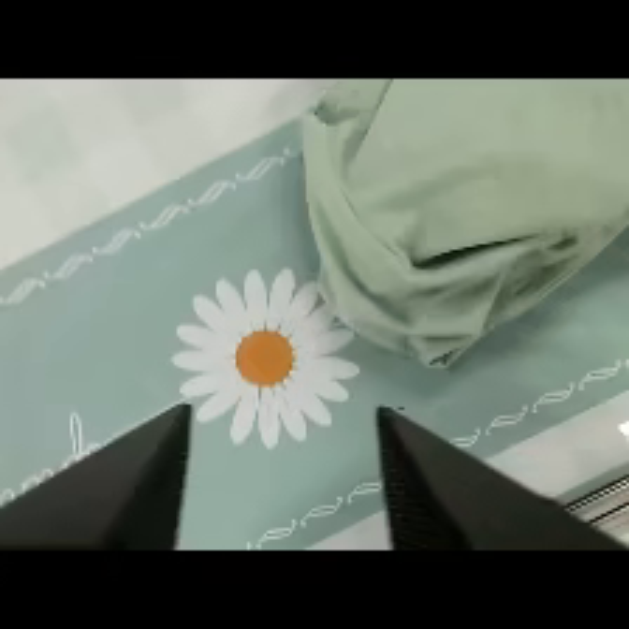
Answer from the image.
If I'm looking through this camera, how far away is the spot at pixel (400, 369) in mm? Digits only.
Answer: 448
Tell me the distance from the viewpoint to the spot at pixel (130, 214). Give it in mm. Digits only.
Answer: 432
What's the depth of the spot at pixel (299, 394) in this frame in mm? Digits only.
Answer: 446
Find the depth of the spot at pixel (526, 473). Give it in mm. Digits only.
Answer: 460
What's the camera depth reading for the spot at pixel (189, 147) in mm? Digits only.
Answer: 430
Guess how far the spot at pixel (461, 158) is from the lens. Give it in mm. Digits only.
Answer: 435
